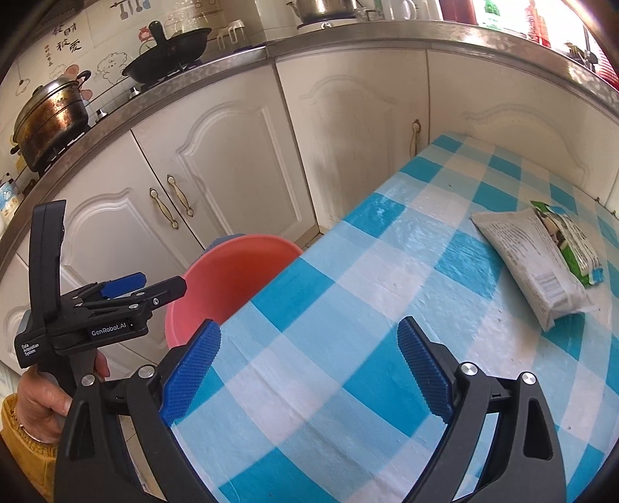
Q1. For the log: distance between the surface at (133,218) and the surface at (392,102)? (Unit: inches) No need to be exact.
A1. 25 inches

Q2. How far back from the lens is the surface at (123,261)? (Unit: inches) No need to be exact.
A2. 18 inches

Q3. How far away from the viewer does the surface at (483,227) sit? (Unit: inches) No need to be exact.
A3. 7 inches

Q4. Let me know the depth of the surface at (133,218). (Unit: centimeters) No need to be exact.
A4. 44 centimeters

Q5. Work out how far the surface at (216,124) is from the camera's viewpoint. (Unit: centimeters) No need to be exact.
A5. 49 centimeters

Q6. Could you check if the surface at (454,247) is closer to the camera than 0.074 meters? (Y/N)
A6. N

